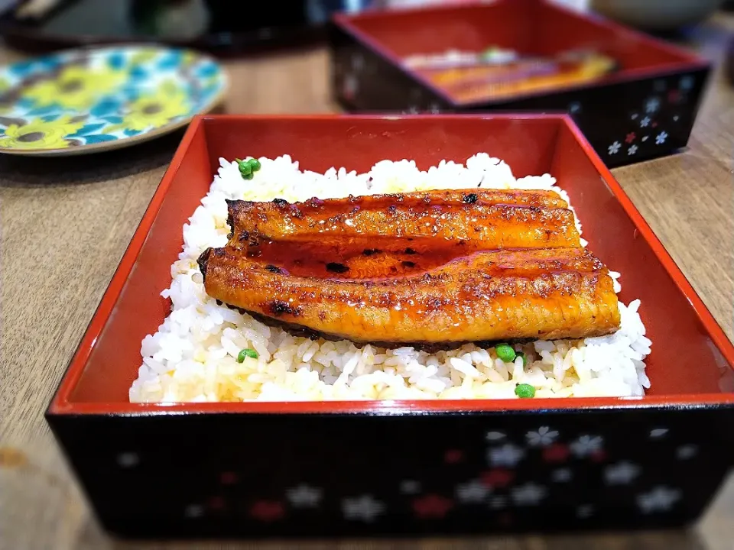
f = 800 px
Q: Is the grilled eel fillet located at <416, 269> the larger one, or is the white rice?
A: white rice
